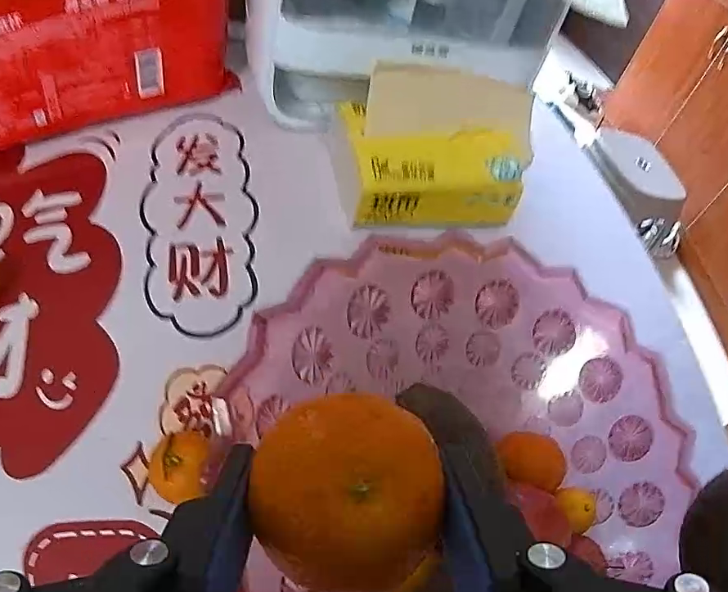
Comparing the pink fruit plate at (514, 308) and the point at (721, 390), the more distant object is the point at (721, 390).
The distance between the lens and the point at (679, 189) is forty-six inches.
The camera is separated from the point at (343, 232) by fifteen inches.
